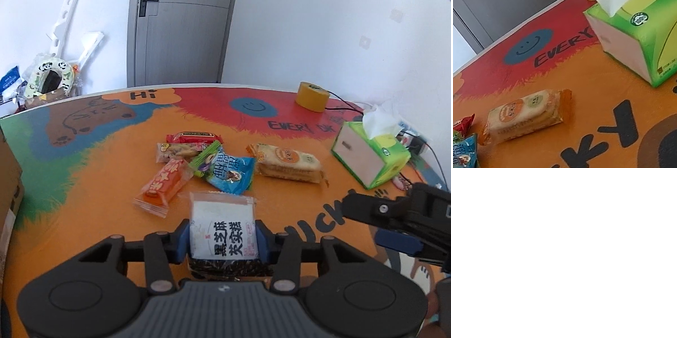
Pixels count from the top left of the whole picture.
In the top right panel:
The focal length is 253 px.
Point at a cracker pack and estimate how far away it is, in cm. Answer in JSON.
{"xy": [525, 115], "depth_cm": 23.7}
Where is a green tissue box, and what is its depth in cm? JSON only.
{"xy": [669, 23], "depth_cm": 17.0}
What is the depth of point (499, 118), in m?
0.255
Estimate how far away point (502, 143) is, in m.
0.264
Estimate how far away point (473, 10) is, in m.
1.686
